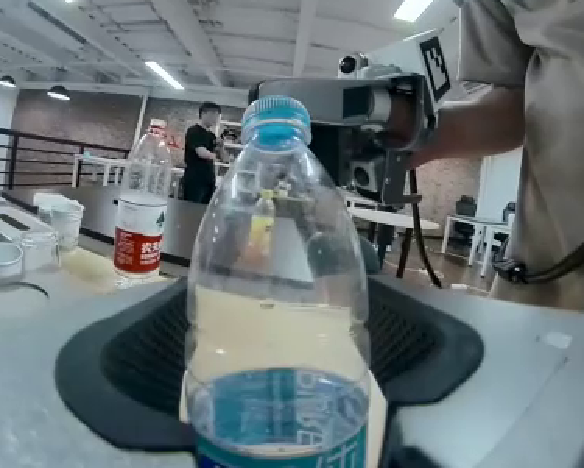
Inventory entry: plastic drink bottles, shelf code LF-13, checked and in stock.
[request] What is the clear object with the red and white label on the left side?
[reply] A plastic bottle
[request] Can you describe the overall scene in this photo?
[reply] Clear plastic bottles stand on tabletops in a large indoor room with brick walls and ceiling lights. A person in dark clothes stands in the background, while someone in a greyish-beige top is close by on the right, next to a dark device.
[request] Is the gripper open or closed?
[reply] It can't be clearly told from this photo whether the gripper is open or closed.
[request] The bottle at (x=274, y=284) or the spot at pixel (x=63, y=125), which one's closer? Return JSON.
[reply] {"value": "bottle at (x=274, y=284)"}
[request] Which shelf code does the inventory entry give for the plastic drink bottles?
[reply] LF-13
